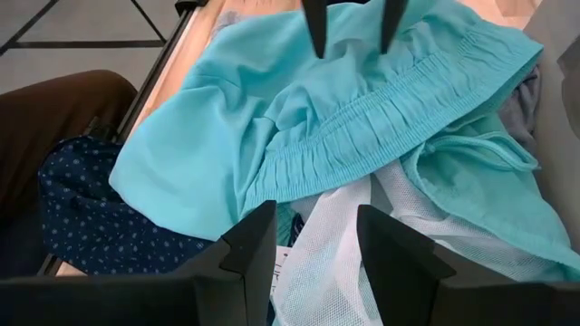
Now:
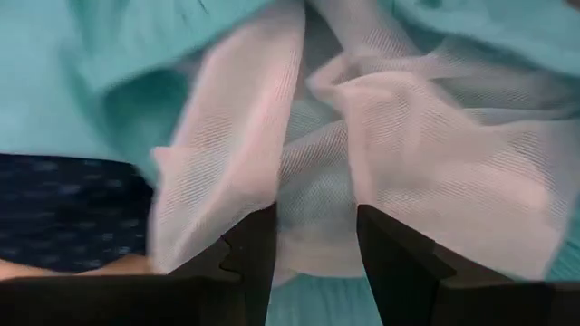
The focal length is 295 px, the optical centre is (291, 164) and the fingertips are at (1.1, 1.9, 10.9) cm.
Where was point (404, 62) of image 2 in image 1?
[427, 222]
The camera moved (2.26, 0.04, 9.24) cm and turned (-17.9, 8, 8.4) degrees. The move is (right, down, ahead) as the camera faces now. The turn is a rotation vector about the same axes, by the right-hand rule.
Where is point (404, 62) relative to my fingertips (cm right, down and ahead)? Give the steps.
In image 1: (427, 222)
Lens distortion: small
Corrected for the turn = (427, 222) rotated by (17.9, -8, -8.4) degrees = (379, 112)
Shift in y = 112 - 62 = 50 px
Pixels from centre = 112 - 164 = -52 px
Depth = (focal length · move down - pixels from centre · move ahead) / shift = (295 · 0.04 - (-52) · 9.24) / 50 = (11.8 - (-480.48)) / 50 = 492.28 / 50 = 9.8 cm
Right of the camera = (x - centre x) · depth / focal length = (404 - 291) · 9.8 / 295 = 3.8 cm
Down from the camera = (y - centre y) · depth / focal length = (62 - 164) · 9.8 / 295 = -3.4 cm
Offset = (right, down, depth) - fingertips = (3.8, -3.4, 9.8) - (1.1, 1.9, 10.9) = (2.7, -5.3, -1.1) cm
Between the fingers? no
